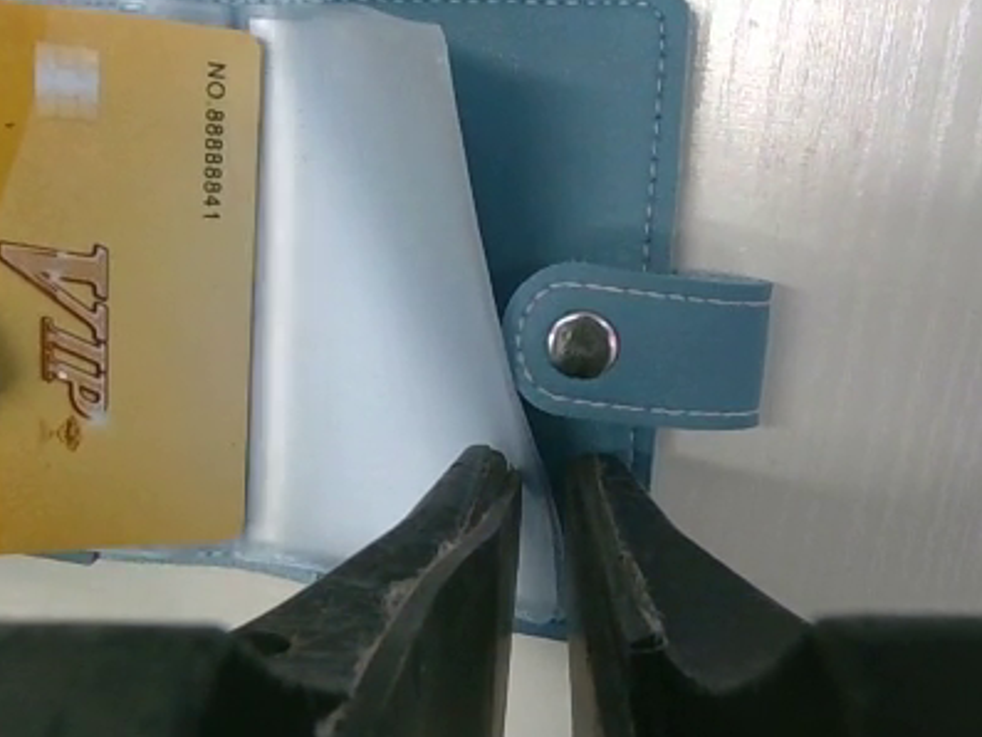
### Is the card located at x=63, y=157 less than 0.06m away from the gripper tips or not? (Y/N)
N

